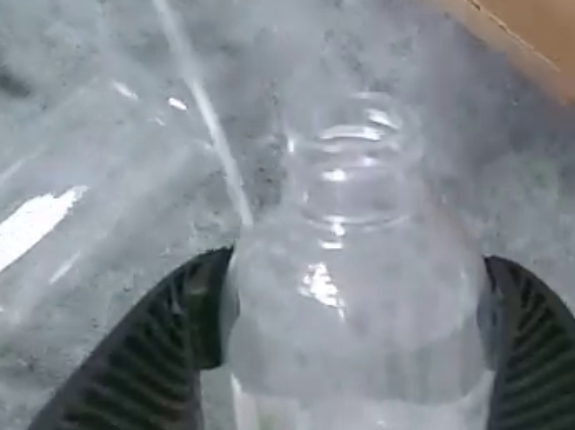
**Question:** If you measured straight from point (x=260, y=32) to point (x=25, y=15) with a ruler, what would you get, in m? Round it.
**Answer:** approx. 0.07 metres

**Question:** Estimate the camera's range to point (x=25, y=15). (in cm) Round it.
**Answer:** approx. 23 centimetres

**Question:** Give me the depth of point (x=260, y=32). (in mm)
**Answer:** approx. 225 millimetres

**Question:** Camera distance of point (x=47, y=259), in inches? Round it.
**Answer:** approx. 10 inches

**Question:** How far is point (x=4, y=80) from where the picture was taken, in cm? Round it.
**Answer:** approx. 23 centimetres

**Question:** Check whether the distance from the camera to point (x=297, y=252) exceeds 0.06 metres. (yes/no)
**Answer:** yes

